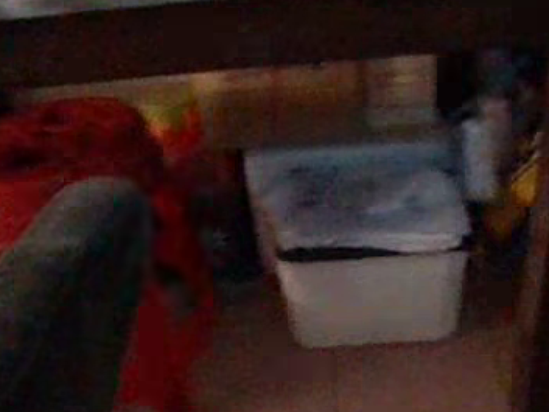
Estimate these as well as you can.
The distance from the camera to the spot at pixel 70,251 comes out to 7.7cm.
The distance from the camera to the spot at pixel 389,75 comes out to 107.9cm.
The distance from the camera to the spot at pixel 464,355 comes out to 104.9cm.
The distance from the camera to the spot at pixel 394,179 comes out to 103.3cm.
The distance from the camera to the spot at pixel 523,170 comes out to 99.0cm.
